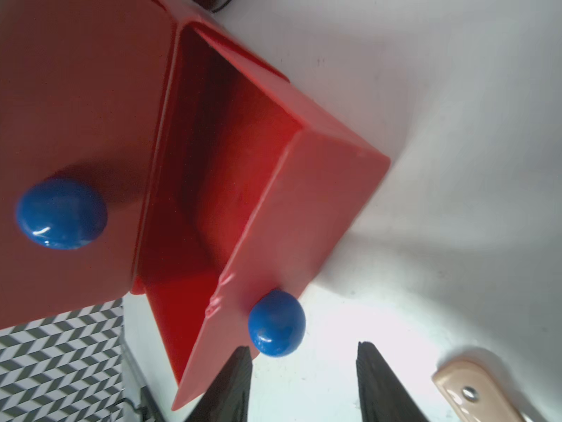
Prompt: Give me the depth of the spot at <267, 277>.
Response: Approximately 4.3 in.

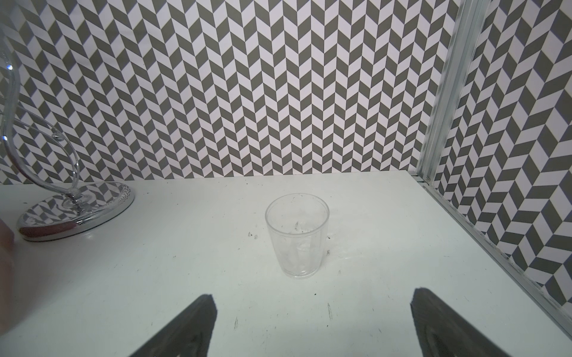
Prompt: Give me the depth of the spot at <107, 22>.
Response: Approximately 14.6 in.

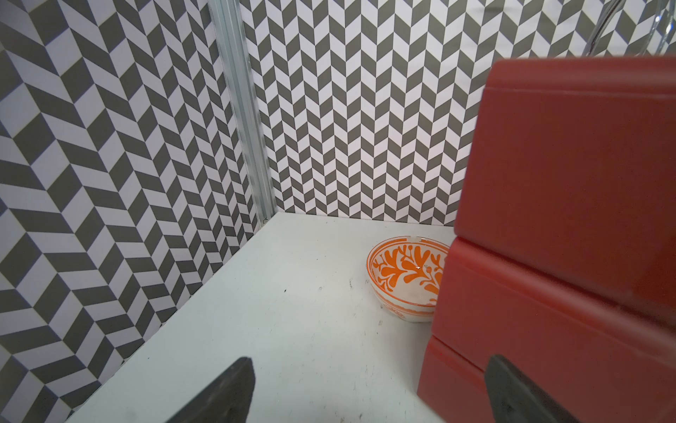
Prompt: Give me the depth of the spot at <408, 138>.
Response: Approximately 18.1 in.

